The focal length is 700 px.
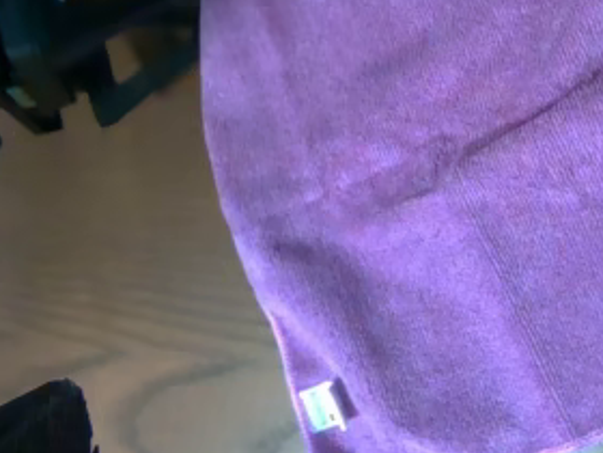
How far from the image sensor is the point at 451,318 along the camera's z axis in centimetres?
30.9

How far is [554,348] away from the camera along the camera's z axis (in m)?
0.285

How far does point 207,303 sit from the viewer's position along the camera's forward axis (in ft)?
1.267

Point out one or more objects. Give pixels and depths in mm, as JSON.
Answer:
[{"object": "whole cloth", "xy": [578, 143], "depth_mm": 273}]

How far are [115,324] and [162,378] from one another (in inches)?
1.73

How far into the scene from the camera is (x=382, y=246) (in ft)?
1.069

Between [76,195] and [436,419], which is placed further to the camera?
[76,195]

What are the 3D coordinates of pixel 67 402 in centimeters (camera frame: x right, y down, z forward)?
(-2.9, 2.3, 9.8)

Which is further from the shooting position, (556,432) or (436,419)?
(436,419)

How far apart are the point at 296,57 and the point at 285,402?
6.77 inches

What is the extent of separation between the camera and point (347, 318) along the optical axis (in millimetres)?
338

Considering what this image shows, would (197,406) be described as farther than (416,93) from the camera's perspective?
Yes

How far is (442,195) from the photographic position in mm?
308

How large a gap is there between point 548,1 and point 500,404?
174 millimetres

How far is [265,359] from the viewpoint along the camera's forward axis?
36.8cm

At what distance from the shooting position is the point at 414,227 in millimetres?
317

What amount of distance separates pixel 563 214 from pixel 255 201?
6.17 inches

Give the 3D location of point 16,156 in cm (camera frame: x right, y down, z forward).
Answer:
(-17.2, -4.4, 46.3)
